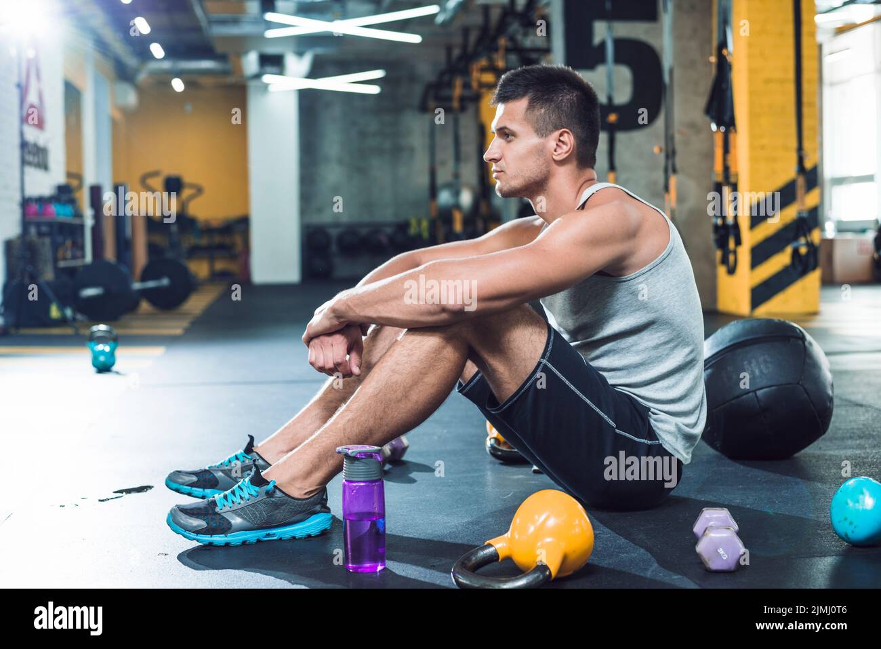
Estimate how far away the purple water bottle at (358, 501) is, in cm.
171.1
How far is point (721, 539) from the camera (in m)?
1.68
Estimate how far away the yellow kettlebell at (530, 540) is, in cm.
162.4
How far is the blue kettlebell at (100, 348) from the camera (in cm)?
468.8
